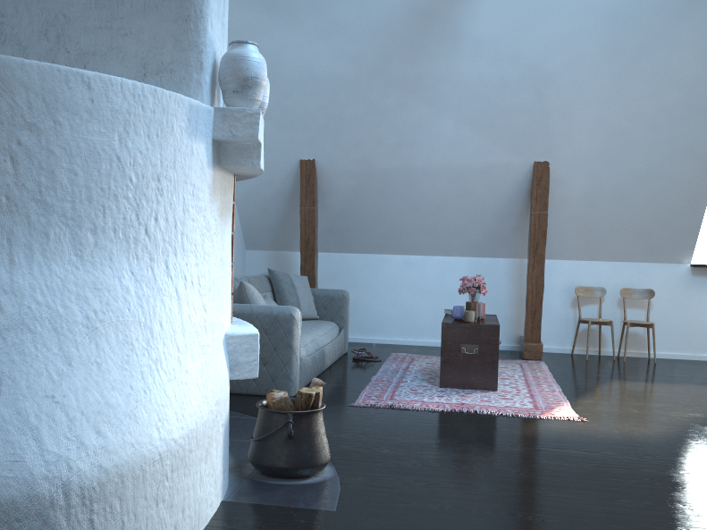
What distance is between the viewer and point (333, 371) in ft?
21.4

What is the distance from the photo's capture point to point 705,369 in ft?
24.2

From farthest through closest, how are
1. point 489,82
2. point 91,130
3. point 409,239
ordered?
1. point 409,239
2. point 489,82
3. point 91,130

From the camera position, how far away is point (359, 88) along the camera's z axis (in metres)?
7.14

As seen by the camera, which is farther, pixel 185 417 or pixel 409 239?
pixel 409 239

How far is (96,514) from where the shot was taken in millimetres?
2167

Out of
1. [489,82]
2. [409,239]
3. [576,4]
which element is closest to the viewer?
[576,4]

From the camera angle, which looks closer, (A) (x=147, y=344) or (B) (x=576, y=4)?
(A) (x=147, y=344)

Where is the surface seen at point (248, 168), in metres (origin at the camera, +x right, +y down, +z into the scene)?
(-0.45, -0.42, 3.42)

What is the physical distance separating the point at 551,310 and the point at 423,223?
5.21 ft

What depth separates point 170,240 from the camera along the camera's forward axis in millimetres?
2858

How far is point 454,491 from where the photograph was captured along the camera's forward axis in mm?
3454

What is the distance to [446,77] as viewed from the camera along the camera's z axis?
6964 mm

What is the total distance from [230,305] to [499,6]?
158 inches

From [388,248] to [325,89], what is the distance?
1.95m

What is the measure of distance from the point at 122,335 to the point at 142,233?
1.28 feet

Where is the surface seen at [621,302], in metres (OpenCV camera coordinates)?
(2.70, 0.38, 8.10)

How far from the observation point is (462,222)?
8016mm

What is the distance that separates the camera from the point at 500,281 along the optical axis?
8273 mm

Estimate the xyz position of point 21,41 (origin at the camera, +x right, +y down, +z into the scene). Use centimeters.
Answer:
(-138, -93, 324)

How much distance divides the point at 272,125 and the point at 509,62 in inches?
88.7

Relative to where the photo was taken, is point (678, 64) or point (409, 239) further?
point (409, 239)

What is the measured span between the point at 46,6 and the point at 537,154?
5.10 meters
